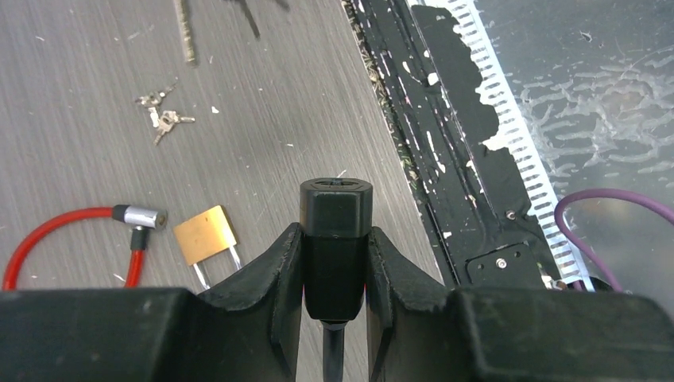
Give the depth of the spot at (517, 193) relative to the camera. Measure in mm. ~371 mm
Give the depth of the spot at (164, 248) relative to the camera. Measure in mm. ~422 mm
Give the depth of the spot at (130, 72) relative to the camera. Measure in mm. ~440 mm
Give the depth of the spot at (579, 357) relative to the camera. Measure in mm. ~31 mm
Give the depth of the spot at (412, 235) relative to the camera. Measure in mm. ~387 mm
